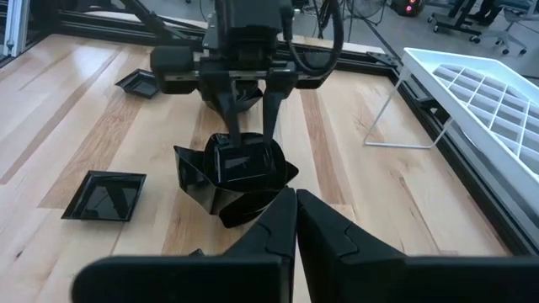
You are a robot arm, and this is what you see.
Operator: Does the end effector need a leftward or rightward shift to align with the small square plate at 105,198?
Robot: Left, as far as I can tell.
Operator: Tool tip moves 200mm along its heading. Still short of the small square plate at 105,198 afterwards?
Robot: No
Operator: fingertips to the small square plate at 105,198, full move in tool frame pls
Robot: Go 188mm to the left, 92mm down and 158mm forward.
